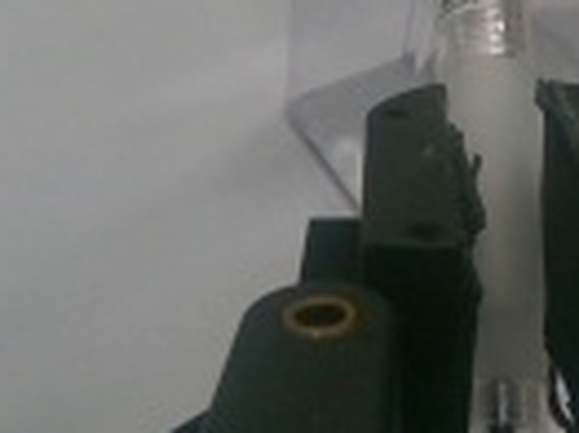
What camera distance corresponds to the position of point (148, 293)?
0.22 meters

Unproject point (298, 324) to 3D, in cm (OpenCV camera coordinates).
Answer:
(0.1, 0.8, 7.4)

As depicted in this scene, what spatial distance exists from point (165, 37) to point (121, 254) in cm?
7.5

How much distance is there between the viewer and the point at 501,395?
0.294ft

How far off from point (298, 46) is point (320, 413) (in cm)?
18.2

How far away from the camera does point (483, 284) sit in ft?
0.31

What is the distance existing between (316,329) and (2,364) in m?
0.15

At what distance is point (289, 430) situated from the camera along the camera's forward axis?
63mm

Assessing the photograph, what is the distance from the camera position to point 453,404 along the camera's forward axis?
0.08 metres

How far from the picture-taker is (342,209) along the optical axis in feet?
0.80

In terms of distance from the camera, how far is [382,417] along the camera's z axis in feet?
0.21

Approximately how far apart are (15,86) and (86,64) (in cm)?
1.9

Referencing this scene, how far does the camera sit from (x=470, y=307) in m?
0.08

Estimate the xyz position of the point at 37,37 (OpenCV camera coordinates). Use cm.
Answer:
(-6.9, -5.0, 27.4)

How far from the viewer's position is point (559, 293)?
0.09 m

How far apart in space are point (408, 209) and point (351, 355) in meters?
0.02

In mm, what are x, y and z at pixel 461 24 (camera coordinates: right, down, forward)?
(20, -23, 111)
